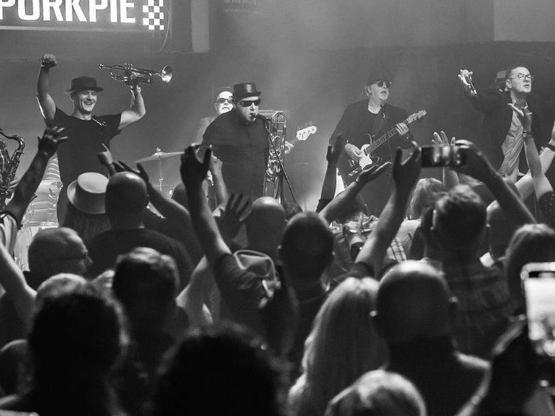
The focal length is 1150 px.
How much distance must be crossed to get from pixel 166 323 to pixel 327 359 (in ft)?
2.02

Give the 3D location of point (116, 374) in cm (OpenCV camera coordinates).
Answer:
(-38, 39, 272)

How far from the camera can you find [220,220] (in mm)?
4401

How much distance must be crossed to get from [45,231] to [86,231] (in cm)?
163

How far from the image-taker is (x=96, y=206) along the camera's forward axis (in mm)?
5979

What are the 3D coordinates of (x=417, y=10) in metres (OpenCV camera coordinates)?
(1.73, -2.45, 14.20)

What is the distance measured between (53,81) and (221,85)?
1905 mm

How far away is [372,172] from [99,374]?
244cm

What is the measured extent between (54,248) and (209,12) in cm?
995

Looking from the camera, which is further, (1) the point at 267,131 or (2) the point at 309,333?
(1) the point at 267,131

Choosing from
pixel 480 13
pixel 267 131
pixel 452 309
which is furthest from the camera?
pixel 480 13

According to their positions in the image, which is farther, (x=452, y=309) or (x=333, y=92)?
(x=333, y=92)

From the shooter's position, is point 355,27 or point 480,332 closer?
point 480,332

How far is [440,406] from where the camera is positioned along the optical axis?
8.72 feet

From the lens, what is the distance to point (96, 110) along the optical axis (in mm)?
13245

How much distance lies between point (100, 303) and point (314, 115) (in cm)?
1171

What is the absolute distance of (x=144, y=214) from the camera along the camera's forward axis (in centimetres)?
581

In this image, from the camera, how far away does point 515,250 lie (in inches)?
139

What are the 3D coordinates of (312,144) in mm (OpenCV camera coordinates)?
(411, -759, 13651)

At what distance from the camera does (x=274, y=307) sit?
9.65 feet

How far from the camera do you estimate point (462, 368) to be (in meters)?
2.68

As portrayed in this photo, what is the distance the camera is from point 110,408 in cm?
219

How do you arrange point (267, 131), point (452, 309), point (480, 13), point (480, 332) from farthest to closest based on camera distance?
1. point (480, 13)
2. point (267, 131)
3. point (480, 332)
4. point (452, 309)
